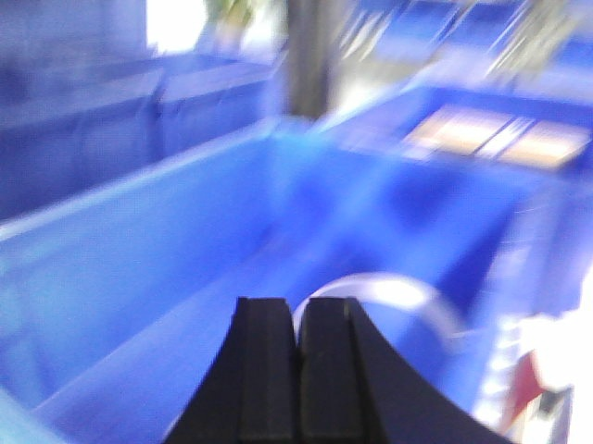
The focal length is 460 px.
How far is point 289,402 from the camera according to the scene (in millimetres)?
82

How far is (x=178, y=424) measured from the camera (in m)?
0.079

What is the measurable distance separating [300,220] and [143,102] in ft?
0.853

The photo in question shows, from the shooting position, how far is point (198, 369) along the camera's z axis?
1.387 ft

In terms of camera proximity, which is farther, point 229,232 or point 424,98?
point 424,98

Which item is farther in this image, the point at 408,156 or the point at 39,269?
the point at 408,156

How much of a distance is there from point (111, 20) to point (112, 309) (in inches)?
34.50

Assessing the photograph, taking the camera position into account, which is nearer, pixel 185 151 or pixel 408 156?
pixel 408 156

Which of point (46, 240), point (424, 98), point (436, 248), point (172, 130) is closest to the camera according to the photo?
point (46, 240)

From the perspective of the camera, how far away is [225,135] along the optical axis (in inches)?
30.52

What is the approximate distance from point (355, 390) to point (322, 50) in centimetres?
81.3

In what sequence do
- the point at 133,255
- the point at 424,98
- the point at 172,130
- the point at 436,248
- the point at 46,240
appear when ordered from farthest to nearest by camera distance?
the point at 424,98 → the point at 172,130 → the point at 436,248 → the point at 133,255 → the point at 46,240

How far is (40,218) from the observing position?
1.092 feet

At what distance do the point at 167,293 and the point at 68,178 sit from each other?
213 mm

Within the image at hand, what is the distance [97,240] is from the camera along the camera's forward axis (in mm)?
380

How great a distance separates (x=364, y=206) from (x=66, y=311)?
1.087 ft

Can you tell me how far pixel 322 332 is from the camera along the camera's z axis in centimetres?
10.3

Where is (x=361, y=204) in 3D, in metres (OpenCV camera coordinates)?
(0.078, -0.003, 0.554)

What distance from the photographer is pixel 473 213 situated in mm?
489

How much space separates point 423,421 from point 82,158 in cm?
58.3

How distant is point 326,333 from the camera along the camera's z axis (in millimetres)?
102

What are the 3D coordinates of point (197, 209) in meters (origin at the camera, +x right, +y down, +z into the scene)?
(-0.106, 0.002, 0.495)

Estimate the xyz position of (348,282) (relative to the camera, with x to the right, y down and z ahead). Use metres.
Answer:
(0.060, 0.088, 0.536)
